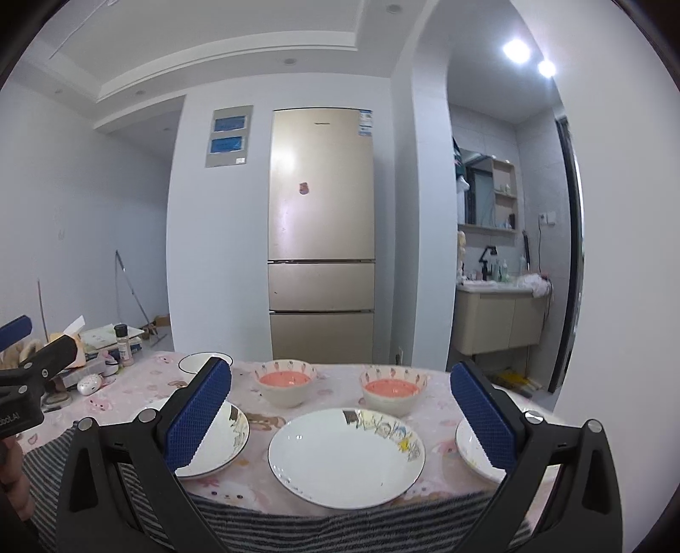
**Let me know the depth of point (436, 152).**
~4ft

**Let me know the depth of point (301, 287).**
~4ft

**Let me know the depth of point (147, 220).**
~9ft

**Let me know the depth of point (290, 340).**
~4ft

